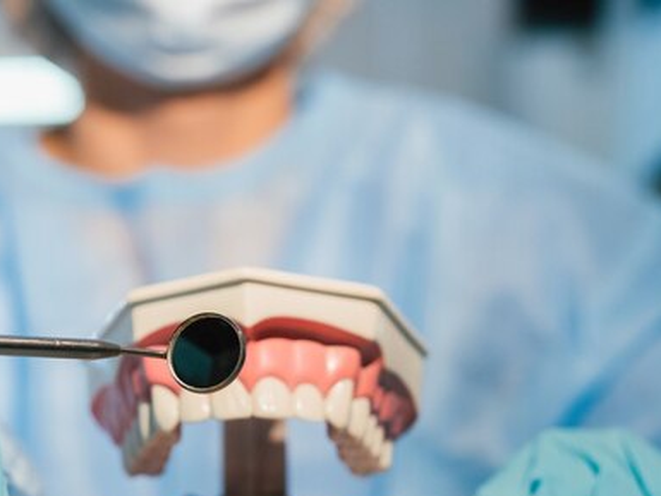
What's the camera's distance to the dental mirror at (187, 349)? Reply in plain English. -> The dental mirror at (187, 349) is at a depth of 25.9 in.
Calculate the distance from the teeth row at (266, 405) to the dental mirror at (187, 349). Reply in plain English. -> The 3D distance between the teeth row at (266, 405) and the dental mirror at (187, 349) comes to 2.5 in.
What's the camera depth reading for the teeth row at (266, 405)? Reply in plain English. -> From where the picture was taken, the teeth row at (266, 405) is about 28.1 in away.
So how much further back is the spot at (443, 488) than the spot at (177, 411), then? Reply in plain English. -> Measured from the camera, the spot at (443, 488) sits behind the spot at (177, 411) by 9.1 in.
